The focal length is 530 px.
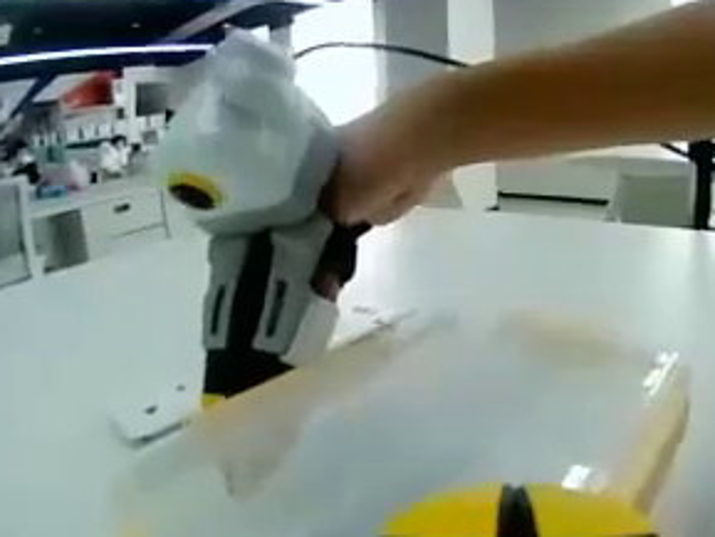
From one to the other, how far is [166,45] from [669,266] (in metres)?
7.296

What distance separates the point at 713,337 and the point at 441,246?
16.62 inches

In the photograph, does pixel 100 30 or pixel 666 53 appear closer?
pixel 666 53

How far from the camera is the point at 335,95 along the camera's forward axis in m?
5.681

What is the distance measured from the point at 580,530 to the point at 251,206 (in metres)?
0.192

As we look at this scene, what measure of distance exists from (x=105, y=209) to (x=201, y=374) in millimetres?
1984

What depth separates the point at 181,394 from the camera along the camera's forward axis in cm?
36.7

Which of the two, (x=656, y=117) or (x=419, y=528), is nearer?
(x=419, y=528)

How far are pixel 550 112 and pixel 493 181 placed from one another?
4892 mm

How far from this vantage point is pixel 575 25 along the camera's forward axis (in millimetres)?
4463

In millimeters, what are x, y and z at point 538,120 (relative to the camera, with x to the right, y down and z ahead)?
(85, -72, 232)

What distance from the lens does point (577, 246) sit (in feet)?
2.148

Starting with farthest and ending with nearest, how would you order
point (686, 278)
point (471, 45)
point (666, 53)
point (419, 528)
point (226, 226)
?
point (471, 45) → point (686, 278) → point (226, 226) → point (666, 53) → point (419, 528)

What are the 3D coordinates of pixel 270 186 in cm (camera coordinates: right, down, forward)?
(-3.9, -3.5, 22.5)

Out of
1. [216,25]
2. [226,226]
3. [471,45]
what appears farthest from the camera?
[216,25]

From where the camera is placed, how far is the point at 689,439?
0.237m

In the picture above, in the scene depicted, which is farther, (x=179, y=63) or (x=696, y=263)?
(x=179, y=63)

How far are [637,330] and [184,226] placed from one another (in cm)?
224.6

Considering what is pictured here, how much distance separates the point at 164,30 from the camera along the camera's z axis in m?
6.274

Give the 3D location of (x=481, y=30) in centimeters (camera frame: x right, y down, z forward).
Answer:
(106.4, -223.3, 443.6)

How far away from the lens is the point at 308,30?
235.41 inches

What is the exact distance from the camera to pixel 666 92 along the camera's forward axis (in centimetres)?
20.1

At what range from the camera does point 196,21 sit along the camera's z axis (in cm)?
616.0
